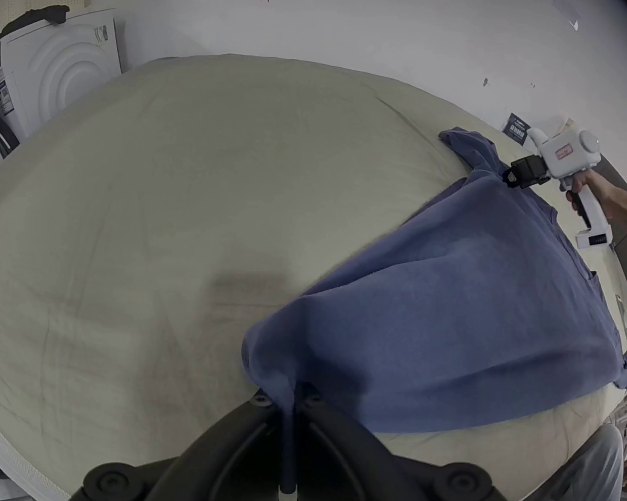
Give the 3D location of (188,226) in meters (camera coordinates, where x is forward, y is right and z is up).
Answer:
(0.158, -0.088, 0.019)

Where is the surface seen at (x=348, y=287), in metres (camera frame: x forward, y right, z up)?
(0.132, 0.019, -0.020)

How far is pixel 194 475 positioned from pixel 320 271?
0.423 ft

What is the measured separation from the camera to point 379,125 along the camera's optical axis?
13.19 inches

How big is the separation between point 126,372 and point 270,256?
0.112 m

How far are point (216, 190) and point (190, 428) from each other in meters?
0.171

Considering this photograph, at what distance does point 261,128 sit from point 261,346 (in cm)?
25.3

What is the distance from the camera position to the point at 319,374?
11.1 centimetres

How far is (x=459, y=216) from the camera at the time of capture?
0.684ft

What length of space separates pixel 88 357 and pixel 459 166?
1.510ft

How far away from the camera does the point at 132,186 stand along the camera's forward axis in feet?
0.576

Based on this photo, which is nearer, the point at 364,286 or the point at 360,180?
the point at 364,286

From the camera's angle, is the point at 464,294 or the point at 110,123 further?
the point at 110,123

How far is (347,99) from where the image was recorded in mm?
401

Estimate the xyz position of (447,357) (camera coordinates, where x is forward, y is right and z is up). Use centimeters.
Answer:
(12.8, 8.6, -6.3)

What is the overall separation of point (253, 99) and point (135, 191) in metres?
0.246

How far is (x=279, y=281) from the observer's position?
0.144m

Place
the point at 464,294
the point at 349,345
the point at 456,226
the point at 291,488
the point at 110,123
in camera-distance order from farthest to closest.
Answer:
the point at 110,123
the point at 456,226
the point at 464,294
the point at 349,345
the point at 291,488

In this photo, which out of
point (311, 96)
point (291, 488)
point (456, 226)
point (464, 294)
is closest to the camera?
point (291, 488)

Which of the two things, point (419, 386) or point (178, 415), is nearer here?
point (178, 415)

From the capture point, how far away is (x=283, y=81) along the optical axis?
42.2 cm

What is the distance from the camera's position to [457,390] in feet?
0.390

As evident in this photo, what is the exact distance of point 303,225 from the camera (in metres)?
0.177
